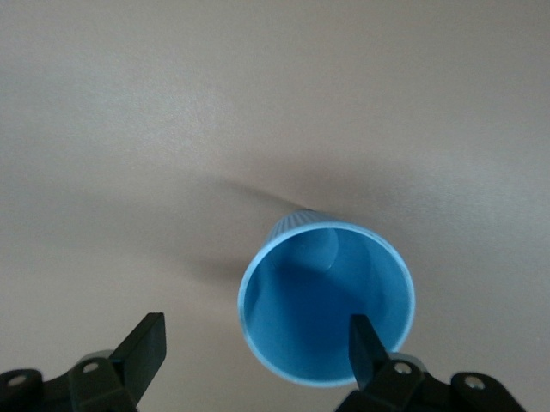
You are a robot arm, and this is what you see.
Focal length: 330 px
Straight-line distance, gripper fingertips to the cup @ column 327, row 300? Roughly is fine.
3 in
